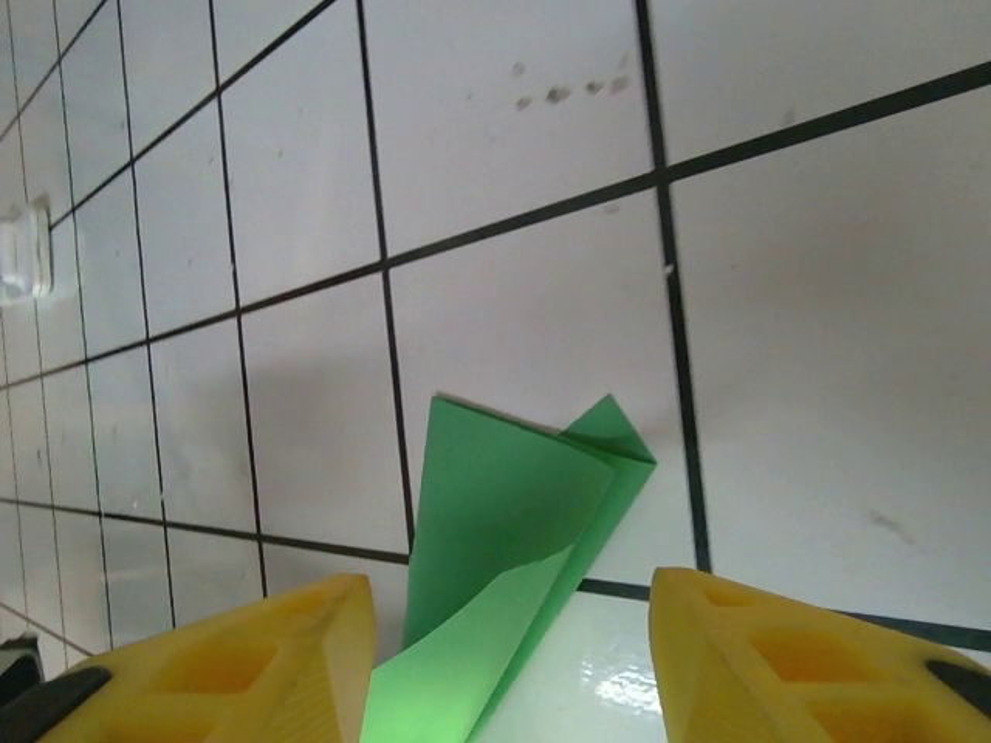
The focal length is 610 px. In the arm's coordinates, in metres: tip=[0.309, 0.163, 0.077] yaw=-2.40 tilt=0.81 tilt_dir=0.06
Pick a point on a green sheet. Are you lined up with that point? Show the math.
Green sheet: pixel (524, 503)
Where the gripper would land if lowered straight down: (686, 523)
Gap right in the image ≈ -0.047 m
Gap up in the image ≈ 0.000 m
Image right, in the arm's axes = (cos(yaw), sin(yaw)) = (cos(-2.40), sin(-2.40)) = (-0.737, -0.675)
Image up, in the arm's axes = (-sin(yaw), cos(yaw)) = (0.675, -0.737)
Move = gap right × image right + gap up × image up = -0.047 × (-0.737, -0.675) + 0.000 × (0.675, -0.737) = (0.035, 0.032) m
New position = tip + move = (0.309, 0.163) + (0.035, 0.032) = (0.344, 0.195) m
Distance to move = √(0.035² + 0.032²) = 0.047 m
Lined up (within 0.02 m)? 0.047 ≥ 0.02, so no
